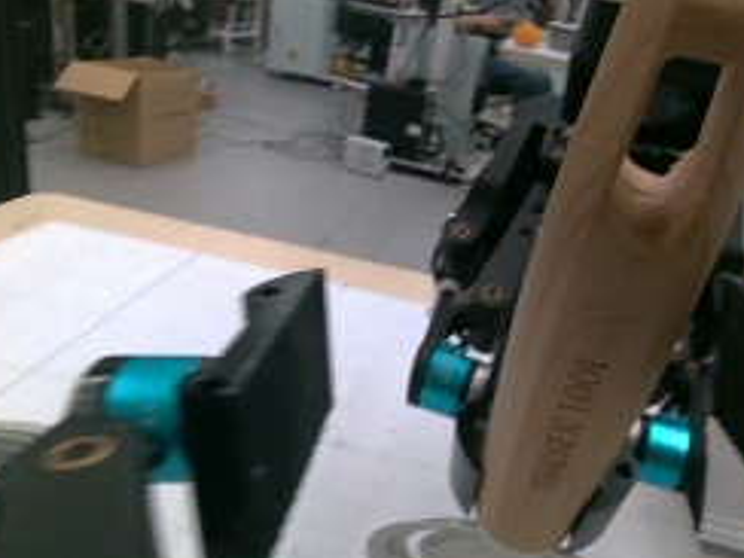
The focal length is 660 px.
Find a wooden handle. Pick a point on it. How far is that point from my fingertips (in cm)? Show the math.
Where the fingertips would meet: pixel (514, 330), depth ≈ 11.4 cm
Wooden handle: pixel (721, 4), depth ≈ 7.9 cm
Forward = object depth - fingertip depth = 7.9 - 11.4 = -3.5 cm
Right of the fingertips ≈ 2.2 cm
Down from the fingertips ≈ -4.1 cm
Straight-line distance = √(forward² + right² + down²) = √((-3.5)² + 2.2² + (-4.1)²) = 5.8 cm
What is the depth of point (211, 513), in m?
0.07
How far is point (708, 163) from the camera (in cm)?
8.8
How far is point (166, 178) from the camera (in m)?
2.49
